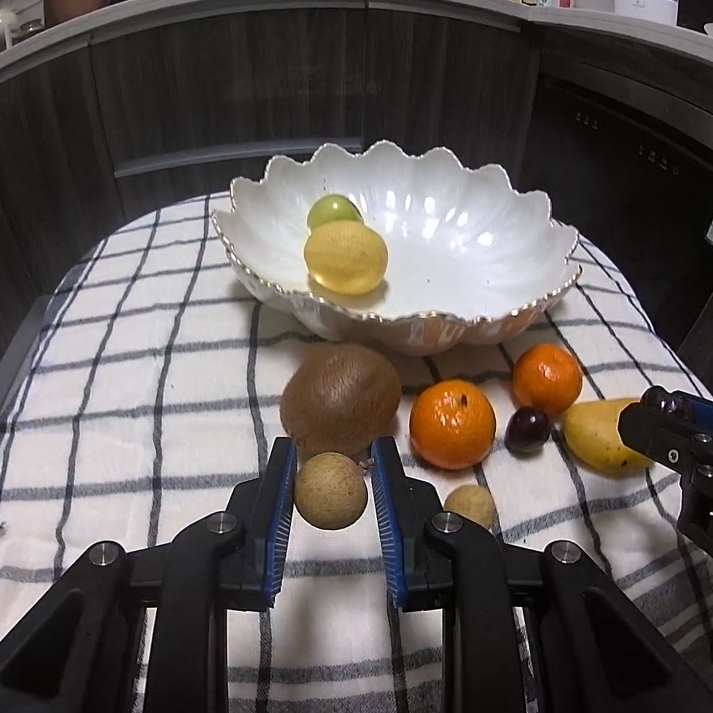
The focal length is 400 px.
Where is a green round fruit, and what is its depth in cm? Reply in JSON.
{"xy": [329, 209], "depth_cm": 31.3}
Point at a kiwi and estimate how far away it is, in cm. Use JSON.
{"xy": [339, 400], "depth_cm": 18.4}
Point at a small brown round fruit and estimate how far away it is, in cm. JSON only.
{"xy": [329, 484], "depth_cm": 10.6}
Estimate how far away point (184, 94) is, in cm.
67.1
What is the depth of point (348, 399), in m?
0.184
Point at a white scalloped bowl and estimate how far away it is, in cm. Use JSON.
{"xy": [478, 255], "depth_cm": 34.2}
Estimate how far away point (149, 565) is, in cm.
6.4
